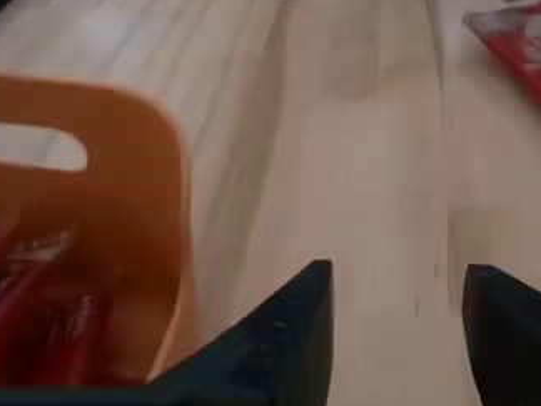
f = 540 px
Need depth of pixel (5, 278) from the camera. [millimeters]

210

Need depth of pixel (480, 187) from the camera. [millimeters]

305

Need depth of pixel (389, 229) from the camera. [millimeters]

289

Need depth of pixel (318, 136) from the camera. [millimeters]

351

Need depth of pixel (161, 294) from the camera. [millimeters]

254

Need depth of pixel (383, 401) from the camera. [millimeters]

223

